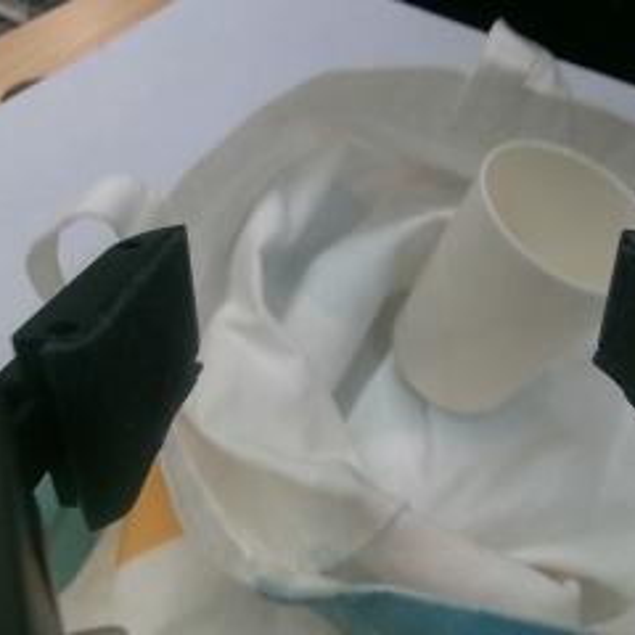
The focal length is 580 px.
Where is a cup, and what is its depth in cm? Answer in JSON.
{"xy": [504, 302], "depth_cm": 20.3}
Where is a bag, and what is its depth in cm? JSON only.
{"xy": [392, 517], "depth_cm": 17.0}
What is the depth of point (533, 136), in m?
0.27
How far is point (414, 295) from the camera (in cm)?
25.5
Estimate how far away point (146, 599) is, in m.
0.19
